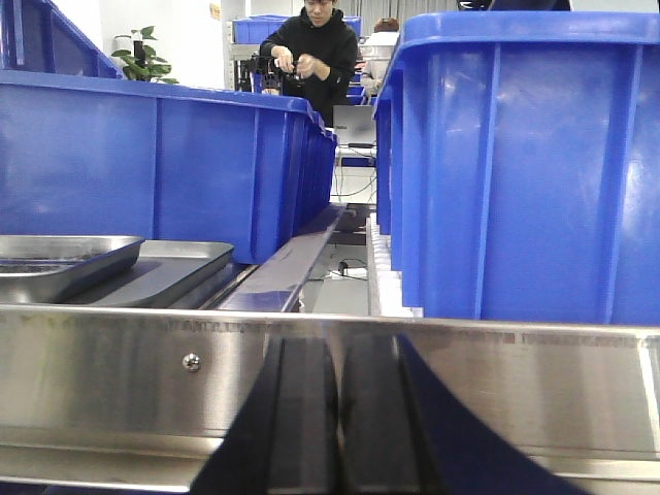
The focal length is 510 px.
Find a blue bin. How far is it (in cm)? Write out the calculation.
Pixel: (165, 164)
Endpoints: (154, 238), (170, 85)
Size in pixels = √((170 − 154)² + (238 − 85)²) = 154 px
Real size ≈ 15.6 cm
Depth = focal length × real size ÷ size in pixels = 510 × 15.6 ÷ 154 = 51.7 cm
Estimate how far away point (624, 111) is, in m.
0.243
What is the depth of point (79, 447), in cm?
26.8
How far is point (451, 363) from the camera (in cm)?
26.6
